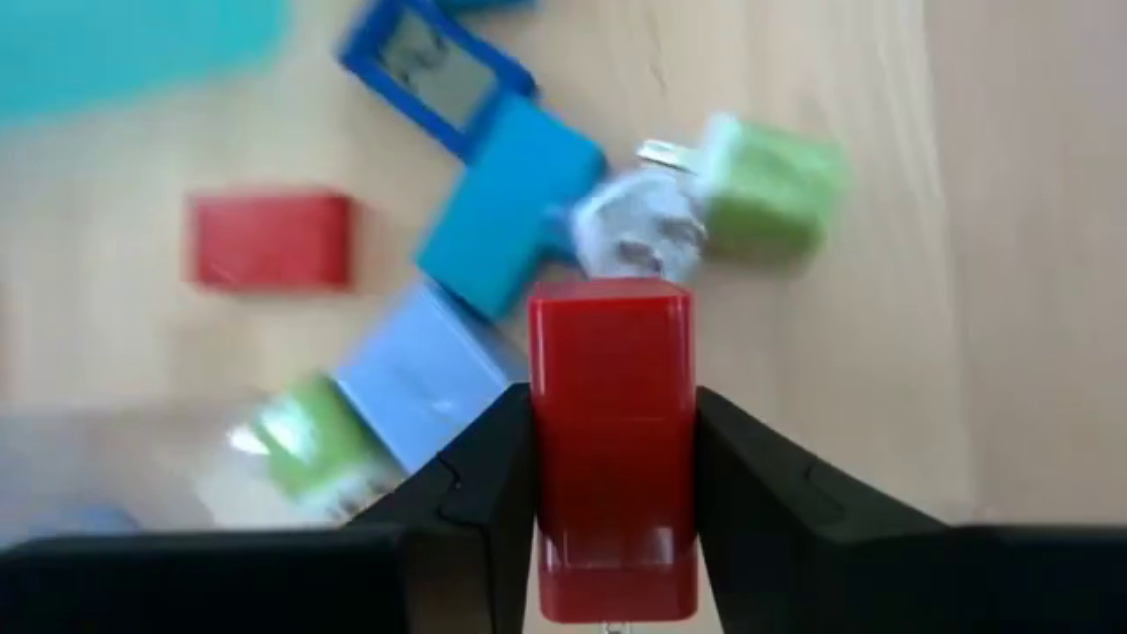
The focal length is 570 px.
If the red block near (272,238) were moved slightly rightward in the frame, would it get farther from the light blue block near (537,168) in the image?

No

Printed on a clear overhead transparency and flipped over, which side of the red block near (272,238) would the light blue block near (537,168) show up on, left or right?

Left

